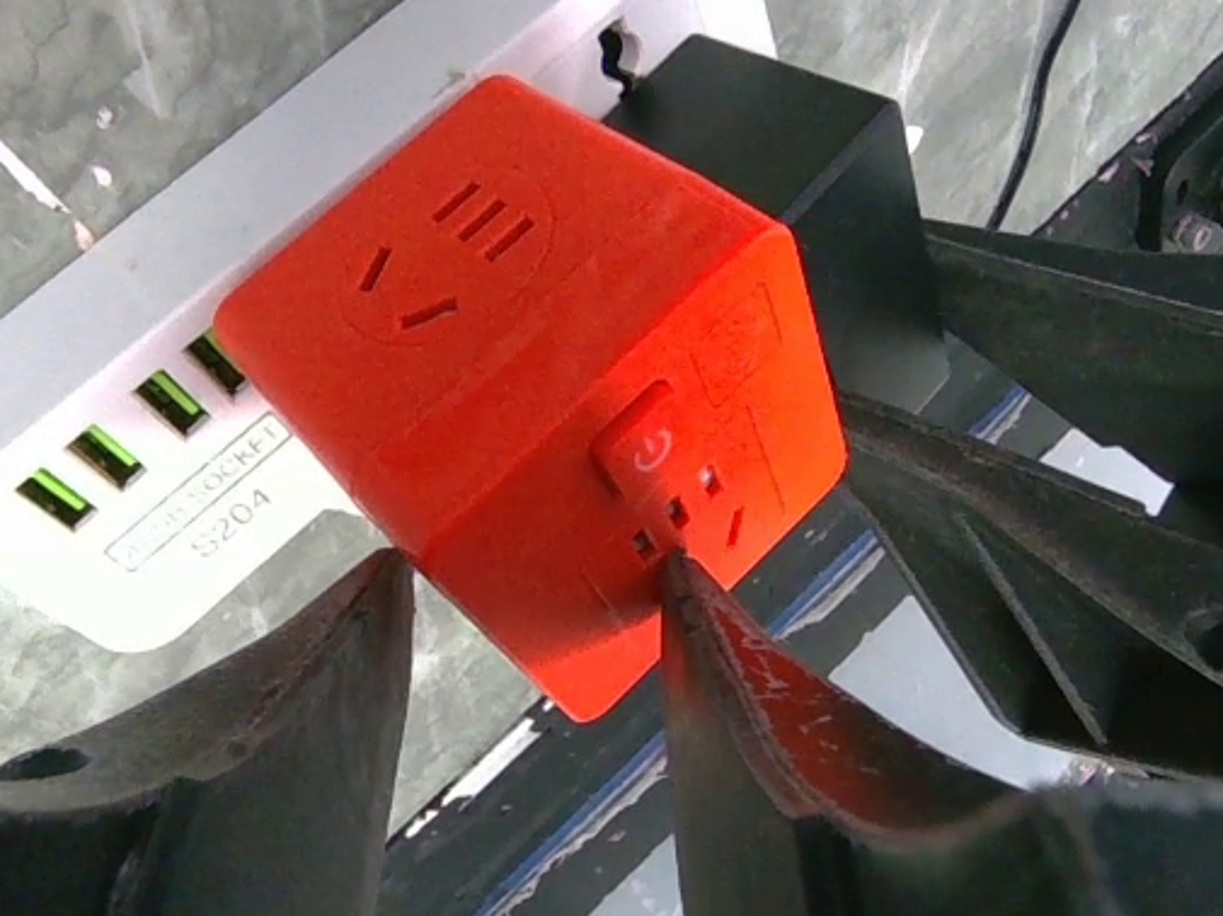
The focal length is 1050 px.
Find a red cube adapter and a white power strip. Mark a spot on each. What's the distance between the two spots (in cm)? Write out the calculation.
Red cube adapter: pixel (524, 340), depth ~ 12.3 cm
White power strip: pixel (127, 481), depth ~ 15.9 cm
Gap across the image ~ 6.5 cm
Depth gap = 15.9 - 12.3 = 3.6 cm
Straight-line distance = sqrt(gap across the image**2 + depth gap**2) = sqrt(6.5**2 + 3.6**2) = 7.4 cm
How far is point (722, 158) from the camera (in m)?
0.159
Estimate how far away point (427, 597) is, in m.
0.256
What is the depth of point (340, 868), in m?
0.099
